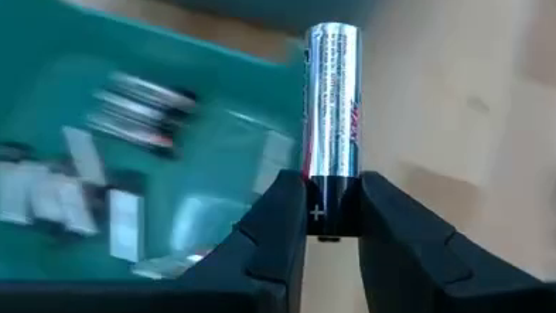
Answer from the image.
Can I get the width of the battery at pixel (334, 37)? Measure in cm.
1.2 cm
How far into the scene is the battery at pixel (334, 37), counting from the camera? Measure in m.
0.104 m
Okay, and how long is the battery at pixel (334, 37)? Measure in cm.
4.8 cm
